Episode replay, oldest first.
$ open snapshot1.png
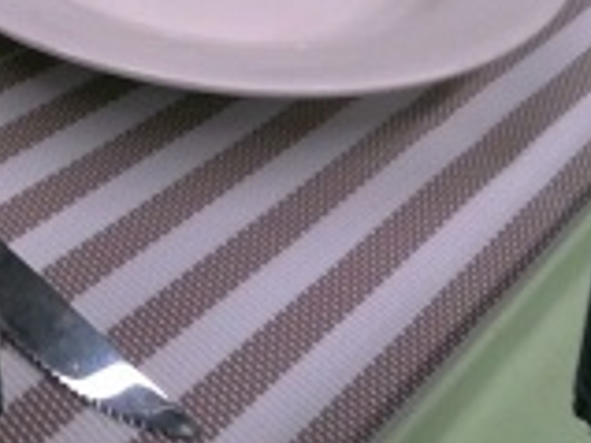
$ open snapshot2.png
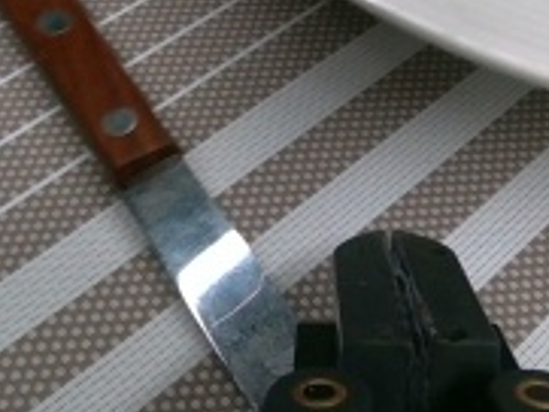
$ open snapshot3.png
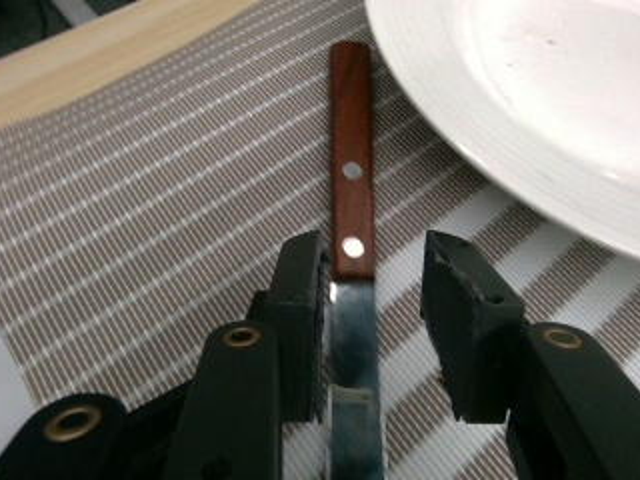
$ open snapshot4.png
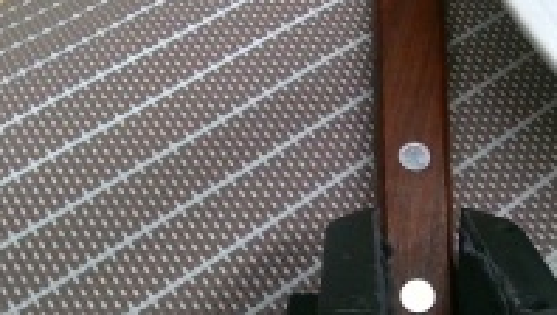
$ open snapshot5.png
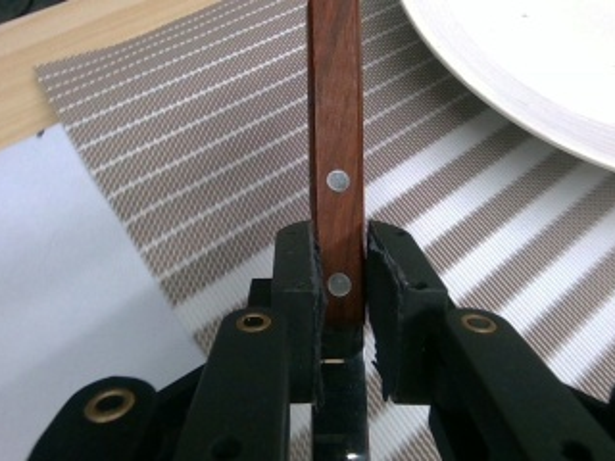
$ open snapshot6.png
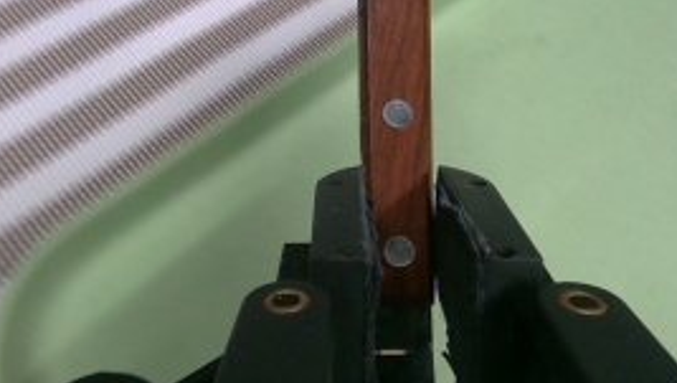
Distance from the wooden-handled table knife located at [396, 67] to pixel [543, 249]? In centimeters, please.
9.6
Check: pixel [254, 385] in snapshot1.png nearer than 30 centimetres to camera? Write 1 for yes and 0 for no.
1
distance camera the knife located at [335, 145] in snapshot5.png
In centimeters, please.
9.3
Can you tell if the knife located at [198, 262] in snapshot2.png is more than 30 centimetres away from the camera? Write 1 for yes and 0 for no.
0
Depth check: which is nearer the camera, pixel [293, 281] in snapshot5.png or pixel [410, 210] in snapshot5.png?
pixel [293, 281] in snapshot5.png
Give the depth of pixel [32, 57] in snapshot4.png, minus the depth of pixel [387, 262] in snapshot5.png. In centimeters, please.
6.4
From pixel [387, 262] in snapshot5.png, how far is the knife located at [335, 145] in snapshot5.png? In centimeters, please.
2.9
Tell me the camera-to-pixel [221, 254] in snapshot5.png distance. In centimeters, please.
15.2
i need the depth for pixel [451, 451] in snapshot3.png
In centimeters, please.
11.4
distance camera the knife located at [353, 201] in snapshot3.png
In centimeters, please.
13.7
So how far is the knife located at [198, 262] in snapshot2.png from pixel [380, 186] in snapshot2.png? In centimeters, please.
3.7
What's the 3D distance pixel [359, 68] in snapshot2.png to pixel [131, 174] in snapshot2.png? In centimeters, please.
5.2
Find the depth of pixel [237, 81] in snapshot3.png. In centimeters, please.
17.0
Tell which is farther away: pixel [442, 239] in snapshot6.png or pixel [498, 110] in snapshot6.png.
pixel [498, 110] in snapshot6.png
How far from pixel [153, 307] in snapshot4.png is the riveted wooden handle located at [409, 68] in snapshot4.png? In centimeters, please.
6.3
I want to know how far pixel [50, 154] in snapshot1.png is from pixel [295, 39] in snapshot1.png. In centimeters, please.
8.2
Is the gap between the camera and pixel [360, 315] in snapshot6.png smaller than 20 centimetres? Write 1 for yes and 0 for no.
1
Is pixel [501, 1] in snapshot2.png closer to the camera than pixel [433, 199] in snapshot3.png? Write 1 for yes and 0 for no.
1
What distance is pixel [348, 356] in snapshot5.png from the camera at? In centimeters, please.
9.3
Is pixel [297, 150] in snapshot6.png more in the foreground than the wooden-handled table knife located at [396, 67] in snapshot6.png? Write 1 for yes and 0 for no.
0
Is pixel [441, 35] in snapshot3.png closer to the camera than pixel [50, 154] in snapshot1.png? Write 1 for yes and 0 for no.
1
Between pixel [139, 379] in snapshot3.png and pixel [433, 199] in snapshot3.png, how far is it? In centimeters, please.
10.6
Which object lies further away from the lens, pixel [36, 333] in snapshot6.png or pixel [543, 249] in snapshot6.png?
pixel [543, 249] in snapshot6.png
